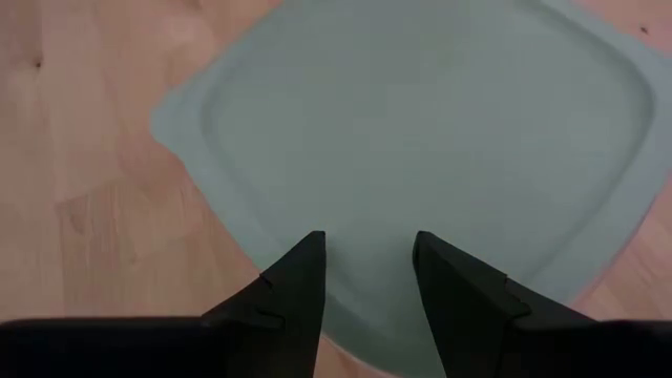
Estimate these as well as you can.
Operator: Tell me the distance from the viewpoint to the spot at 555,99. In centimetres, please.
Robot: 13.7
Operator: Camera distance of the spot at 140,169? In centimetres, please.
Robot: 20.8
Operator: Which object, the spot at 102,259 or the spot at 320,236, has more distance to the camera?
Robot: spot at 102,259
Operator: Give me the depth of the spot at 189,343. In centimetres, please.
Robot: 3.5
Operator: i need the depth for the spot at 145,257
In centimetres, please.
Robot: 18.6
